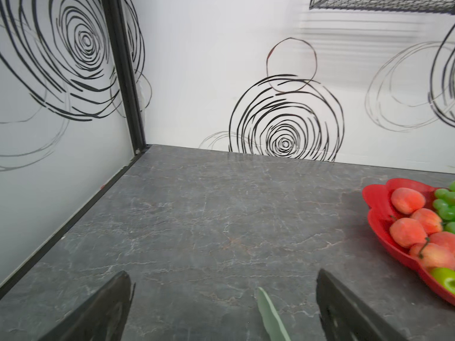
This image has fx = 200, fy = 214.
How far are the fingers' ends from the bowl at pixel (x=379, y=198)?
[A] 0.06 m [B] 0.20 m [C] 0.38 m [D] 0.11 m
C

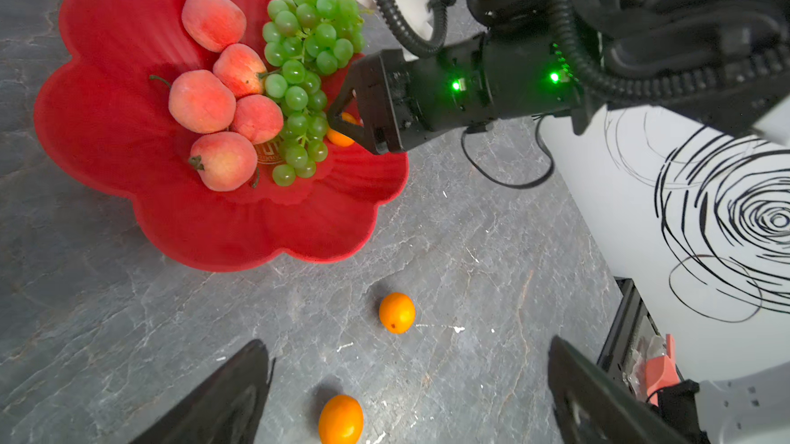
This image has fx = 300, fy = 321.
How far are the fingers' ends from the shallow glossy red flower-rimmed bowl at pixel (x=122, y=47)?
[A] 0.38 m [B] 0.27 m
B

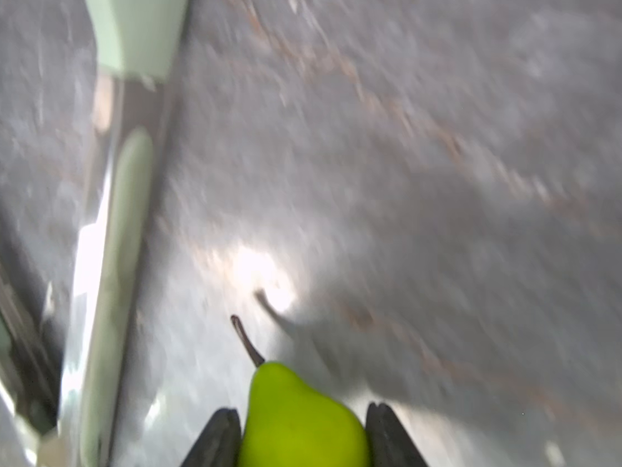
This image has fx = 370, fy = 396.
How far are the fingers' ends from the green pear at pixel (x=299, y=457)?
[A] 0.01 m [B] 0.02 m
B

